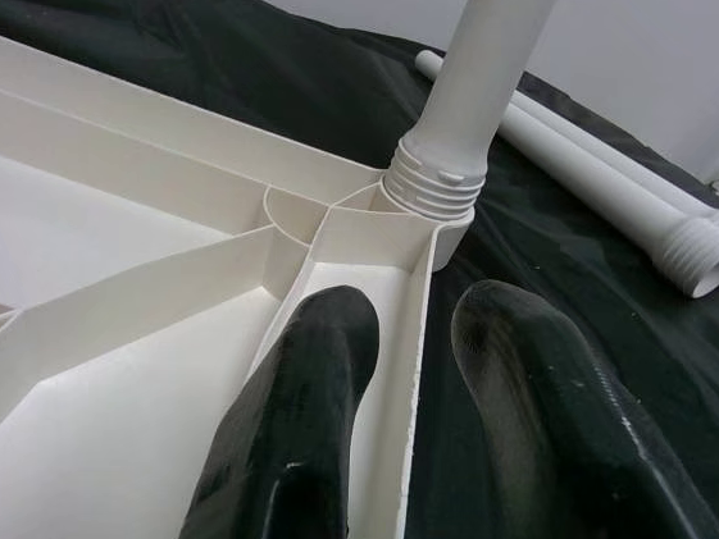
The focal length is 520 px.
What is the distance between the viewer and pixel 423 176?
259 mm

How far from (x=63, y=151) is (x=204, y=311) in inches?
4.43

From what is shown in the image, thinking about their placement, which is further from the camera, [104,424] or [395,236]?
[395,236]

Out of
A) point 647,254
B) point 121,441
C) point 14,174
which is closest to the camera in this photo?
point 121,441

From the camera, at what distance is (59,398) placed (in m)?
0.171

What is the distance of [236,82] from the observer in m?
0.415

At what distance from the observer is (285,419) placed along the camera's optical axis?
0.061 m

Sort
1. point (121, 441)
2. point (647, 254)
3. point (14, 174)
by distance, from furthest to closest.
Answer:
point (647, 254), point (14, 174), point (121, 441)

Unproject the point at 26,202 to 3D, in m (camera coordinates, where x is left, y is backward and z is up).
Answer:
(0.152, -0.241, 0.030)

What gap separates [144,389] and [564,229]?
30.9 cm

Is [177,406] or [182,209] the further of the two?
[182,209]

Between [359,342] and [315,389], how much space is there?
0.020 m

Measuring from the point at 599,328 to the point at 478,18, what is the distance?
0.603 feet

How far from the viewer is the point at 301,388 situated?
65mm

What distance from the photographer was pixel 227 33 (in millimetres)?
472

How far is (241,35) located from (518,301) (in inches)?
18.43

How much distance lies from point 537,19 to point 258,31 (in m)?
0.331

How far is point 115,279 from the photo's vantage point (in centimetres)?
17.7

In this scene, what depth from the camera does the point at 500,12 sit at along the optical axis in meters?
0.231

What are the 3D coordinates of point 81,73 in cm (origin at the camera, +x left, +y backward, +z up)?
(14.6, -27.9, 10.3)

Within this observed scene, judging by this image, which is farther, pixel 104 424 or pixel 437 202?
pixel 437 202

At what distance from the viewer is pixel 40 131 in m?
0.251

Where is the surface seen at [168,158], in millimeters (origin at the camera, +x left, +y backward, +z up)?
(89, -246, 52)
